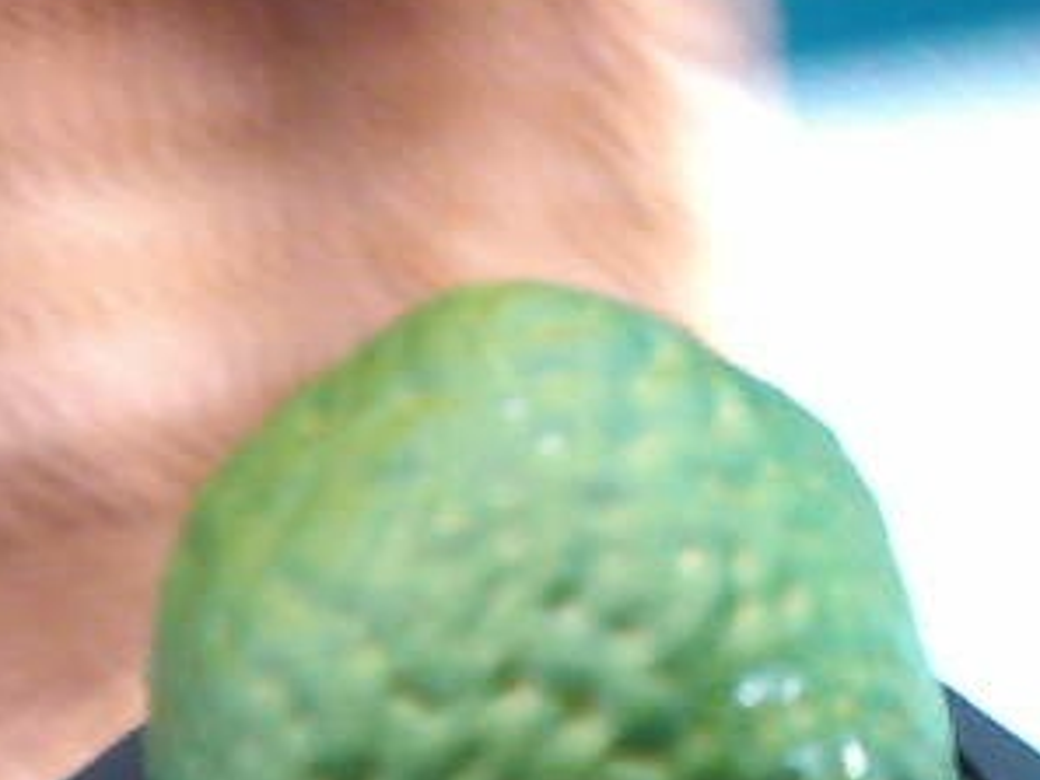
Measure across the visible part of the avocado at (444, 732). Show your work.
Actual size ≈ 5.0 cm
Edges: (148, 732), (954, 732)
Size in the image = 954 − 148 = 806 px
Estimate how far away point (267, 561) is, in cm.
9.5
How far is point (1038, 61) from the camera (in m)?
0.294
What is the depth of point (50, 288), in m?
0.234
